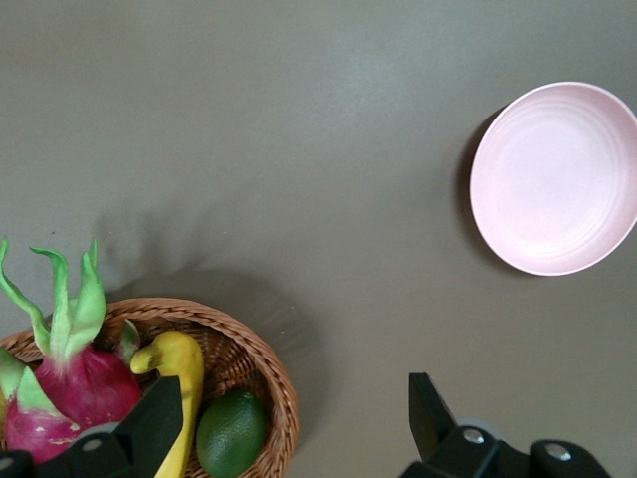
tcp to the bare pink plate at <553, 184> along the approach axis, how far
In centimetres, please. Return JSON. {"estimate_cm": 25.8}
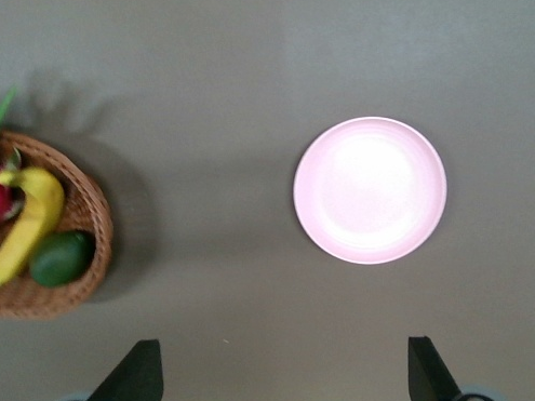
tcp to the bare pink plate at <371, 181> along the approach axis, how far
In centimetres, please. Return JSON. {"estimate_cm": 40.2}
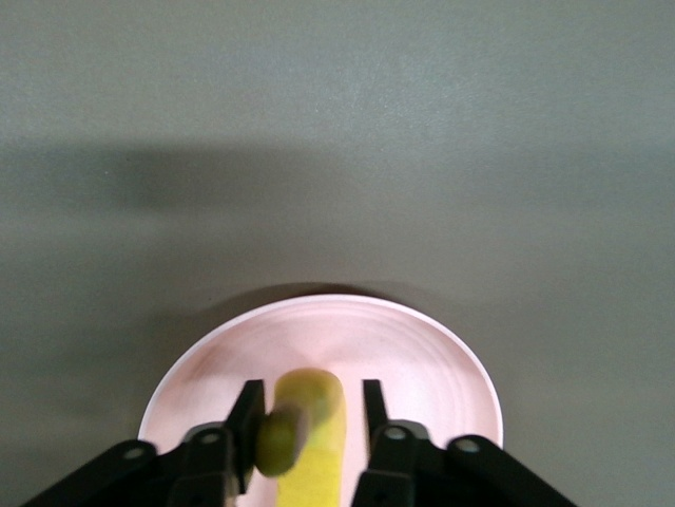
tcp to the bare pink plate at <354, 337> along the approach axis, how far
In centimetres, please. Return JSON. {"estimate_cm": 5.6}
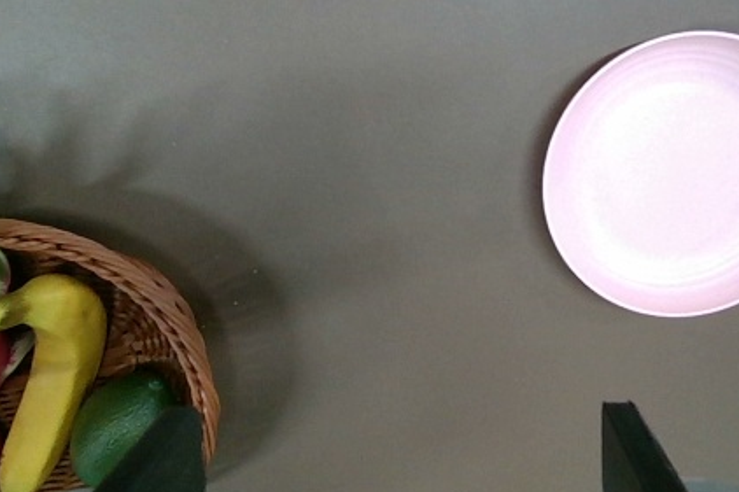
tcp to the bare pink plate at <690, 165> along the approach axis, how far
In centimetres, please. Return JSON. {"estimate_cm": 30.5}
